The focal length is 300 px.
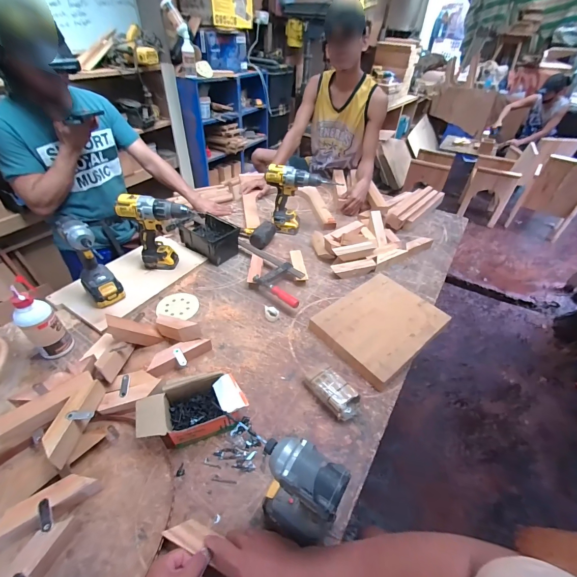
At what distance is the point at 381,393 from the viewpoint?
0.719m

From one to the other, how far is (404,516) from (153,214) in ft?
4.883

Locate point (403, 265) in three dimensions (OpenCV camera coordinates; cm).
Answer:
(42.7, -8.4, 110.3)

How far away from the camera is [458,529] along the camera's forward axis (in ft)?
3.976

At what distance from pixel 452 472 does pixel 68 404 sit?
1531mm

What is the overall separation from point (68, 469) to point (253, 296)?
589mm

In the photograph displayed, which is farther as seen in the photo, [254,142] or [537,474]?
[254,142]

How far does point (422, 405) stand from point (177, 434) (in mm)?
1334

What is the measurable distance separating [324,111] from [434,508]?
1.856 metres

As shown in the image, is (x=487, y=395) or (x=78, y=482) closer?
(x=78, y=482)

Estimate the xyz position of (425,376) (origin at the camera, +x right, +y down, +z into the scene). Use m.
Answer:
(0.803, 0.517, 1.741)

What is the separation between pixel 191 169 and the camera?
208.0cm

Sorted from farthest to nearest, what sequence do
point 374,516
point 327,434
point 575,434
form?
point 575,434 > point 374,516 > point 327,434

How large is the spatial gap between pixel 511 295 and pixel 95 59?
3.125 metres

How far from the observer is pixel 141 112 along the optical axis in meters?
1.723

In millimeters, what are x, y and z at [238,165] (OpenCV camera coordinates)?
(-401, -997, 2402)

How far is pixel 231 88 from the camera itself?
2075mm

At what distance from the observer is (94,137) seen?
108.3 centimetres

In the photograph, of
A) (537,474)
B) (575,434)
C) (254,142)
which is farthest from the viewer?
(254,142)

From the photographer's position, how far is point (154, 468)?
0.577 meters

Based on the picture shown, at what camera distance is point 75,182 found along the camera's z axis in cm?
106.2

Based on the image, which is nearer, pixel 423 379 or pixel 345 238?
pixel 345 238

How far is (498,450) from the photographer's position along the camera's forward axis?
1.410 m
